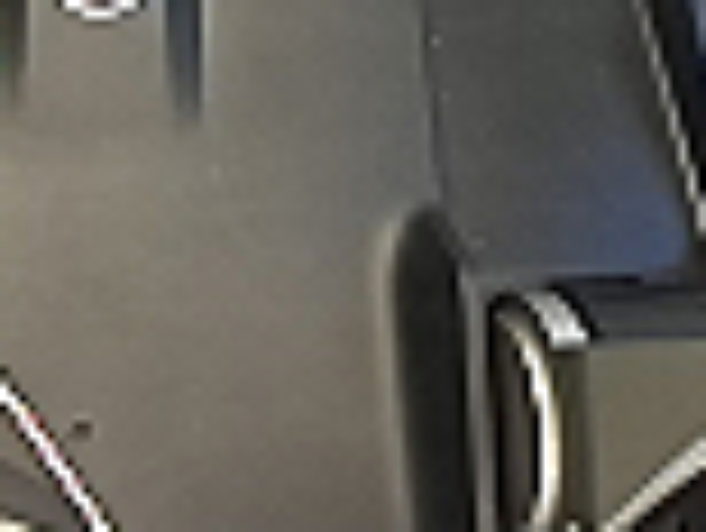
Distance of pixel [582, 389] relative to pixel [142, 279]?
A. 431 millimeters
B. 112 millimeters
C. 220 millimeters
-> C. 220 millimeters
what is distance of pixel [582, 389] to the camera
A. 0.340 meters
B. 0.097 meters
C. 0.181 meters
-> A. 0.340 meters
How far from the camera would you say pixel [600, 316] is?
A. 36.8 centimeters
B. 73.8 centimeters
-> A. 36.8 centimeters
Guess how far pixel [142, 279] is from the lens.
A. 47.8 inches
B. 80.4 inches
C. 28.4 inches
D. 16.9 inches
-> D. 16.9 inches
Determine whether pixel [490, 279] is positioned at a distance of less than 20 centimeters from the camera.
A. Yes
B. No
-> B. No
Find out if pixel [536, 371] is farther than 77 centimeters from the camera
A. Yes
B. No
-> B. No
